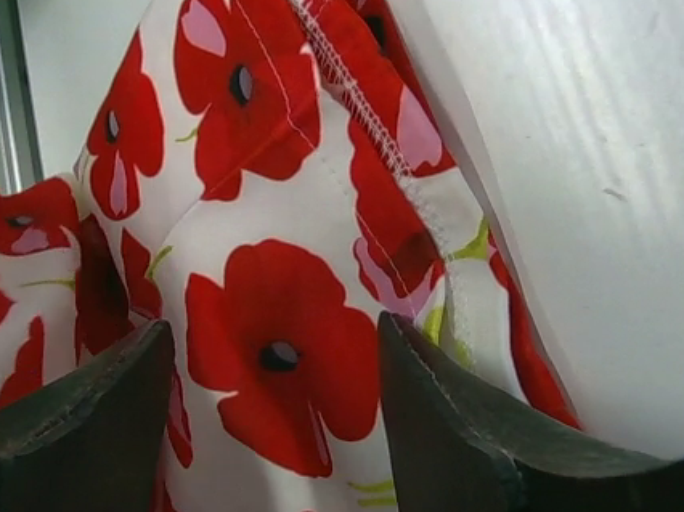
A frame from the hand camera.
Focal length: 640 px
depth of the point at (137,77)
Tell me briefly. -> I'd say 192 mm.
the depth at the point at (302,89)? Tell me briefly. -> That's 142 mm.
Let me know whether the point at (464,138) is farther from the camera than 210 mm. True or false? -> False.
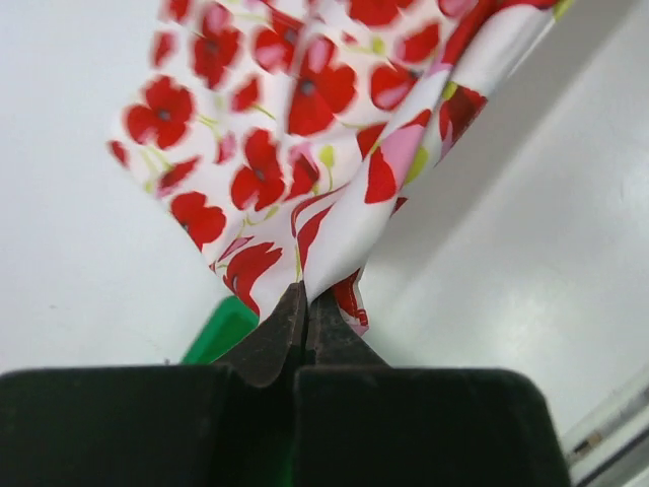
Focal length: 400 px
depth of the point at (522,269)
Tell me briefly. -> I'd say 274 mm.
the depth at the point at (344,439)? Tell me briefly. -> That's 30 mm.
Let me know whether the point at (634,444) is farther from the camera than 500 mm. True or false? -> False.
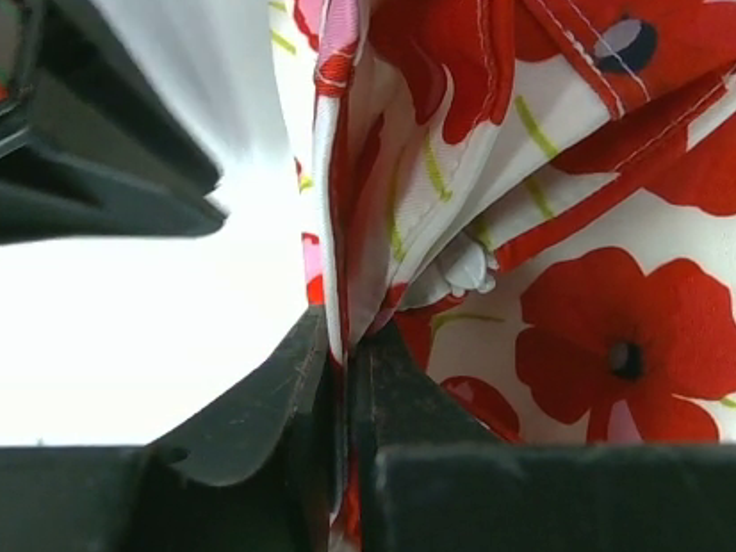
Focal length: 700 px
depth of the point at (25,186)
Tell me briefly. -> I'd say 190 mm.
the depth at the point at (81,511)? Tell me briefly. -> That's 33 mm.
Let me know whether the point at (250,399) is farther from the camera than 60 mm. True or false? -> True.
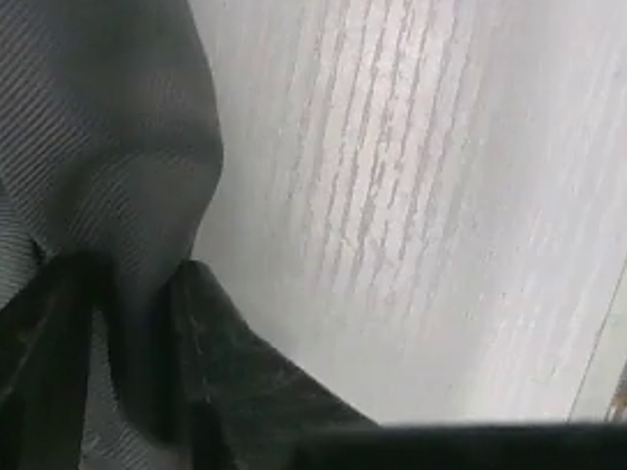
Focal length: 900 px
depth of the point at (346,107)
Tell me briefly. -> I'd say 144 mm.
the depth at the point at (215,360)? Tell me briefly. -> That's 98 mm.
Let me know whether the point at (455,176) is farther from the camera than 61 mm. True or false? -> True.
